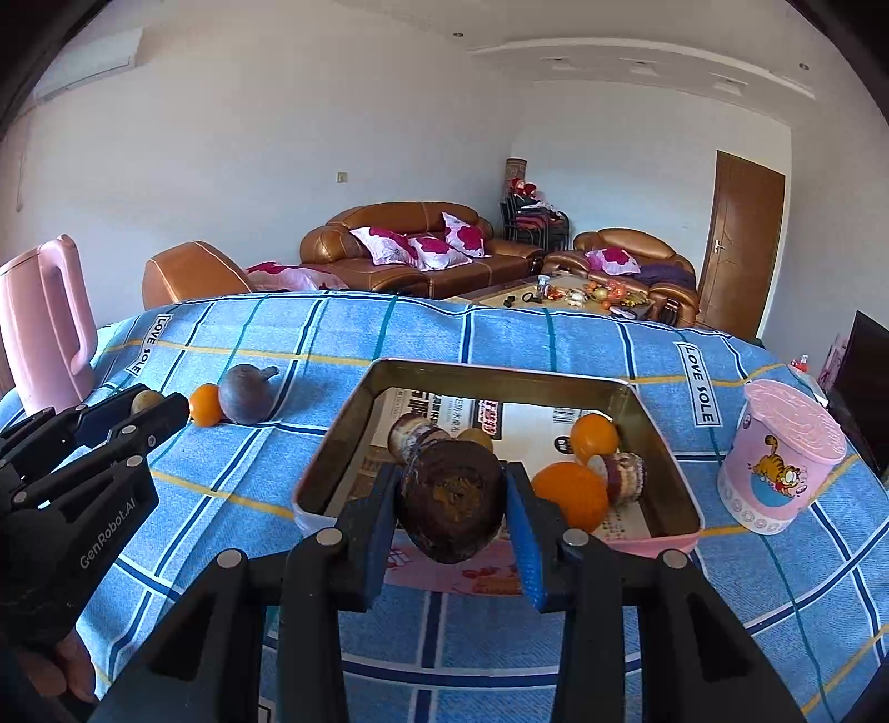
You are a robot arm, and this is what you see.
Prompt: How wide does the dark wrinkled fruit located at x=452, y=493 measure? Tell me briefly.
Response: Best guess: 1.4 in.

Prompt: Say which is more distant from the camera: the dark wrinkled fruit located at x=452, y=493 or the newspaper-lined tray located at x=529, y=412. Tell me briefly.
Response: Probably the newspaper-lined tray.

